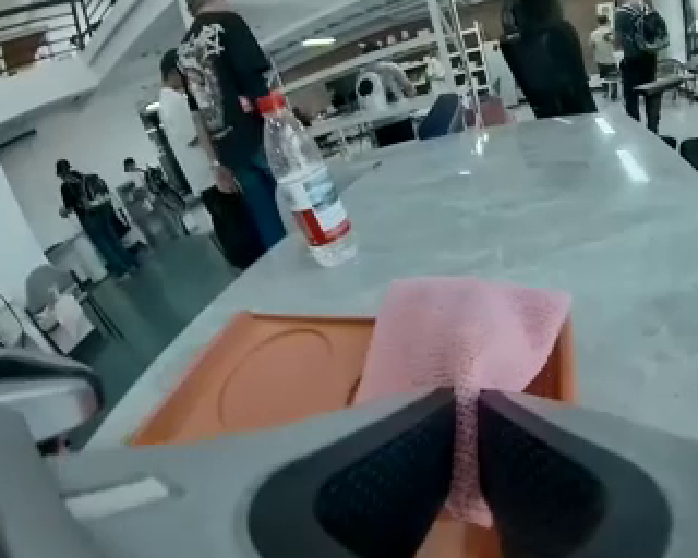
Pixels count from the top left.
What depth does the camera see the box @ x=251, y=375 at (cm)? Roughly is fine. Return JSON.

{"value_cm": 23}

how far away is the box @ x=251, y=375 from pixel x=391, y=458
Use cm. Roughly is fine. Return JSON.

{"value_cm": 17}

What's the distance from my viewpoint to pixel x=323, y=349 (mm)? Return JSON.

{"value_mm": 217}

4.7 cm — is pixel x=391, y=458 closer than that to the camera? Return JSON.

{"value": false}

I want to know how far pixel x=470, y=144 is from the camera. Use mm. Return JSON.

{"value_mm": 718}

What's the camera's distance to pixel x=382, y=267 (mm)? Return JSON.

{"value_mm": 407}

